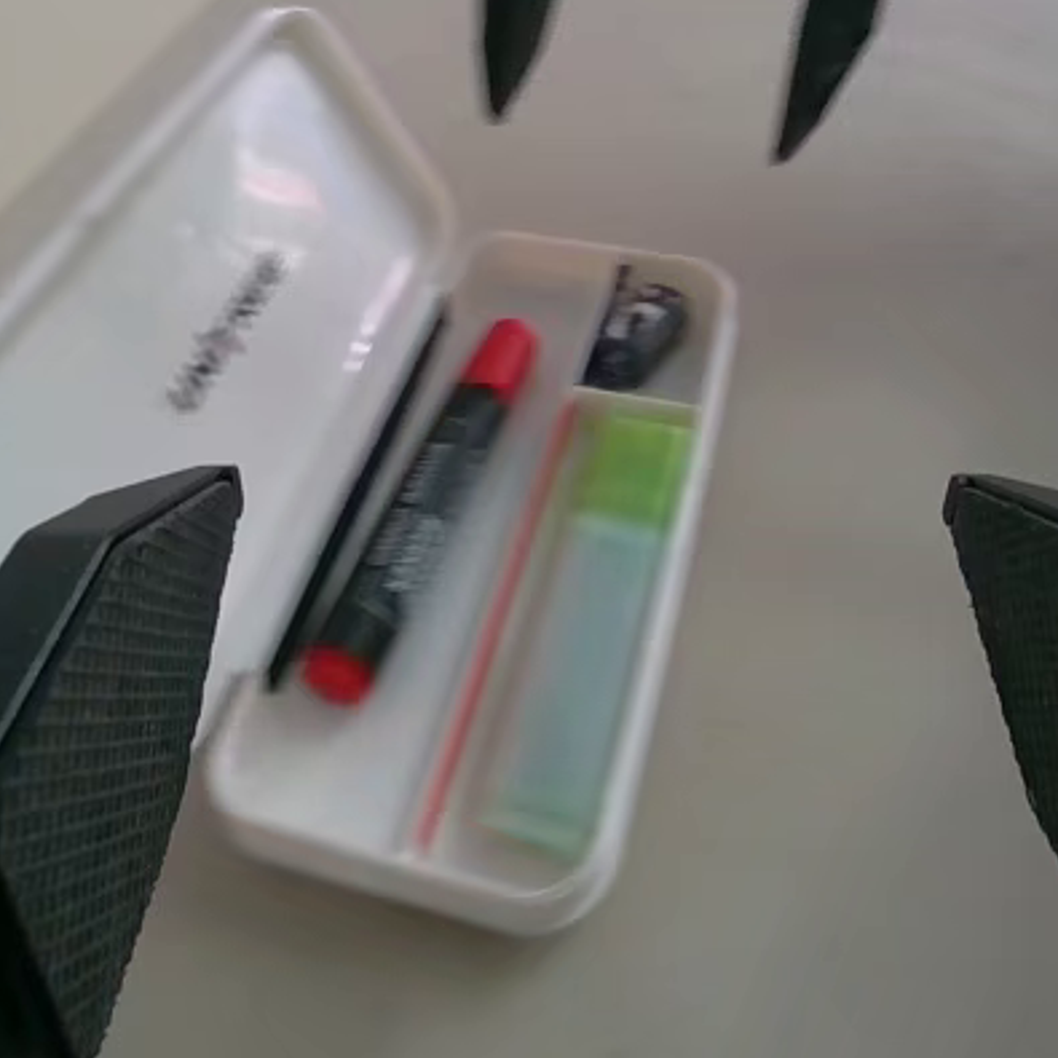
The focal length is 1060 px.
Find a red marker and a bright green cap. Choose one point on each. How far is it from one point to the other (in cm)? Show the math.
Red marker: at (408, 539), depth ≈ 26.5 cm
Bright green cap: at (633, 472), depth ≈ 28.0 cm
Difference across the image ≈ 6.0 cm
Depth difference = 28.0 - 26.5 = 1.5 cm
Straight-line distance = sqrt(difference across the image^2 + depth difference^2) = sqrt(6.0^2 + 1.5^2) = 6.2 cm
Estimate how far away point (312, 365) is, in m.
0.28
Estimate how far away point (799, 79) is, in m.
0.26
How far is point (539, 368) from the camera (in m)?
0.31
